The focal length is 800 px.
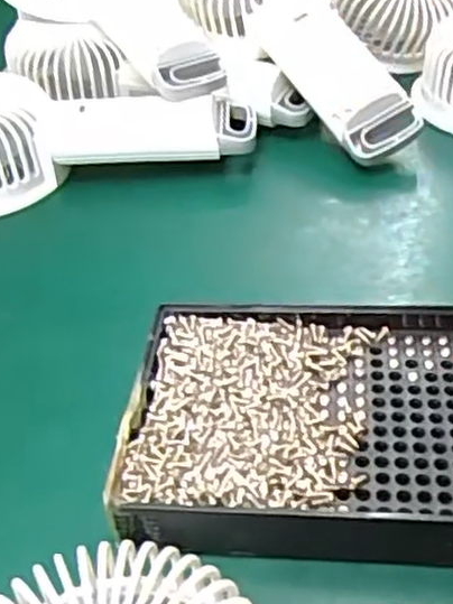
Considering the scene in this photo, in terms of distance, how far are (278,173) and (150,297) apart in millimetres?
108

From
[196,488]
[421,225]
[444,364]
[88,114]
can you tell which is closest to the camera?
[196,488]

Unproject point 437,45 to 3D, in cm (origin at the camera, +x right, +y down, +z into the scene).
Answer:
(11.2, -13.6, 42.0)

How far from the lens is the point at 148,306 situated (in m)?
0.331

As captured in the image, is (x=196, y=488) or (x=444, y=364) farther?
(x=444, y=364)

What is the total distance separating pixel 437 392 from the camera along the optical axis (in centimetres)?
26.8

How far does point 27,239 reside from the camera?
0.373m

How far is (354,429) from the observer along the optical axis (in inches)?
10.14

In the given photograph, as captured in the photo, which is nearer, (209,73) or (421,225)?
(421,225)

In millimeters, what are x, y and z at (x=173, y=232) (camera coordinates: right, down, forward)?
(-25, -32, 368)

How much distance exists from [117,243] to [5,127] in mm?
83

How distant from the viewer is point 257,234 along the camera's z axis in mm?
364

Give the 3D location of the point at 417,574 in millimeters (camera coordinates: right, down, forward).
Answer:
(58, 82, 239)

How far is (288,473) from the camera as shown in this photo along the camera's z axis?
9.62 inches

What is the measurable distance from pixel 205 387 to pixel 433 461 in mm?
77

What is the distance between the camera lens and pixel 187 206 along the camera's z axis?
0.385 meters

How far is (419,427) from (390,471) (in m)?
0.020

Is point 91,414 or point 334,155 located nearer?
point 91,414

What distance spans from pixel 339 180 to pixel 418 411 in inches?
6.57

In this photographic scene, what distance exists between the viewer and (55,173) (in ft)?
1.299

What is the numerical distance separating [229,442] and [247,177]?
0.180m

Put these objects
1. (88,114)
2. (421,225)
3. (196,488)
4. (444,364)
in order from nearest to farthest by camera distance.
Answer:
(196,488)
(444,364)
(421,225)
(88,114)

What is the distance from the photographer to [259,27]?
413 mm
